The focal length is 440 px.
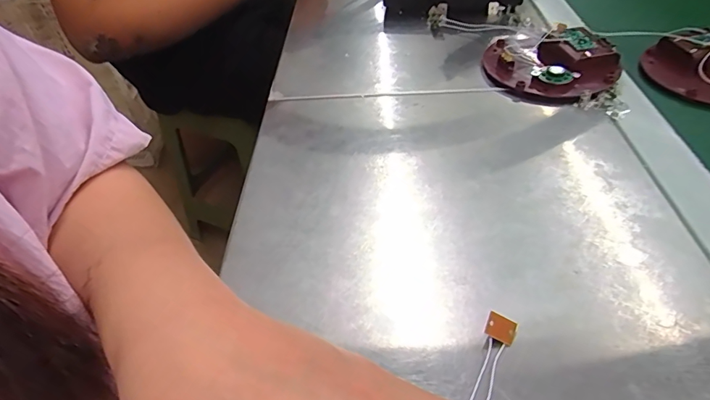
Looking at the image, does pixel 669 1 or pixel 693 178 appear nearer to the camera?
pixel 693 178

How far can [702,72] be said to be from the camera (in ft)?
1.28

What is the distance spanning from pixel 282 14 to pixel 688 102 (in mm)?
525

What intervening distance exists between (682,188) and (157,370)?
0.34 m

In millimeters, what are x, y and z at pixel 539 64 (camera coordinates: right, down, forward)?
(177, -130, 418)

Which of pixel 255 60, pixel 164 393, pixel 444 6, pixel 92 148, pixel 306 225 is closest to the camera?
pixel 164 393

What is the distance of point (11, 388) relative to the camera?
0.488 feet

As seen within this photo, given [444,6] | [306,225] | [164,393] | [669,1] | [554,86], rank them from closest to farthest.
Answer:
1. [164,393]
2. [306,225]
3. [554,86]
4. [444,6]
5. [669,1]

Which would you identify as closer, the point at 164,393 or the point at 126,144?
the point at 164,393

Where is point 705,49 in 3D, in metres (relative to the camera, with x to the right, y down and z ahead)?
(0.316, -0.136, 0.393)

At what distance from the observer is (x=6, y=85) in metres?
0.19

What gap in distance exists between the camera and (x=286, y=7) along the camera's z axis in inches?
25.34

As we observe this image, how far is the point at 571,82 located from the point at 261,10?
18.90 inches

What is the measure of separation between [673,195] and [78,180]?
37.8cm

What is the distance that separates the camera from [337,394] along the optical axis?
13.4cm

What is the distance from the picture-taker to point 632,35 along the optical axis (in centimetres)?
44.1

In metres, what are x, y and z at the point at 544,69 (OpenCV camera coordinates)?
(0.174, -0.119, 0.399)

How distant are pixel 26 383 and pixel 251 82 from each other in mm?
665

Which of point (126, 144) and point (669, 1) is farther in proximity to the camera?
point (669, 1)

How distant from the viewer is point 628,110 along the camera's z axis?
368mm

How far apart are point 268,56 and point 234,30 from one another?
0.07 m

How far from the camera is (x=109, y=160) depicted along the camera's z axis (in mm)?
258

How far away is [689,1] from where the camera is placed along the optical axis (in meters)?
0.84
